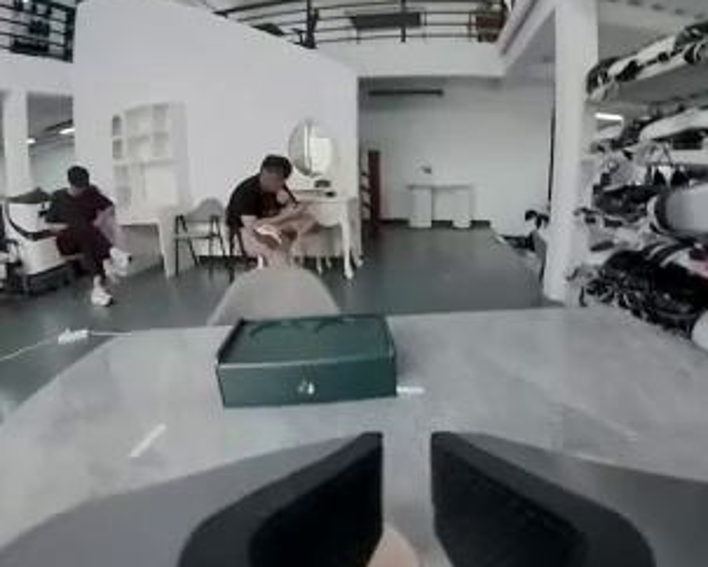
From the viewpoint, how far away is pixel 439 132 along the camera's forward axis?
5.193 meters

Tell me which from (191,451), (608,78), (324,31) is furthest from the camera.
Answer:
(324,31)

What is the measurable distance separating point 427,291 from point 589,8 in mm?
2671

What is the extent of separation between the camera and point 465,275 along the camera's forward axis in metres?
3.452

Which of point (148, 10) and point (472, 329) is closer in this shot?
point (472, 329)

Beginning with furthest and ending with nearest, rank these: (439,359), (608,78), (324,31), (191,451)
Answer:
(324,31) → (608,78) → (439,359) → (191,451)

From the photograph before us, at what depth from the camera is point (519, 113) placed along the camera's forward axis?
487.2 cm

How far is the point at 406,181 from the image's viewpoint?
5540 mm

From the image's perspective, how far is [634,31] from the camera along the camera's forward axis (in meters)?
2.123

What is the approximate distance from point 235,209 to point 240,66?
1934 millimetres

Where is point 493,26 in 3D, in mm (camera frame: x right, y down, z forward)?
(1887, -3678, 4047)

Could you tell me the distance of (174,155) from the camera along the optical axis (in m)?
3.697

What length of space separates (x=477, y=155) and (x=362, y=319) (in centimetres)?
542.4

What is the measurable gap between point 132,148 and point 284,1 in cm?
313.2

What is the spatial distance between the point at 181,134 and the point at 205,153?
1.210 ft

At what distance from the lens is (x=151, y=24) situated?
337.6 cm

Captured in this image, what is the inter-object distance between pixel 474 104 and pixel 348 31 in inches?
90.75

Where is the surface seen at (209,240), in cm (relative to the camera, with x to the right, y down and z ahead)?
(-165.3, -48.0, 396.5)

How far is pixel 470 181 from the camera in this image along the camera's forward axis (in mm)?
5354

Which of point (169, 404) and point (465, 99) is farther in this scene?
point (465, 99)

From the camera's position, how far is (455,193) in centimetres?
544.9

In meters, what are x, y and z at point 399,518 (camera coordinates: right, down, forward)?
(0.038, 0.228, 0.307)

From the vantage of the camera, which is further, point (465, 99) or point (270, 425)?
point (465, 99)
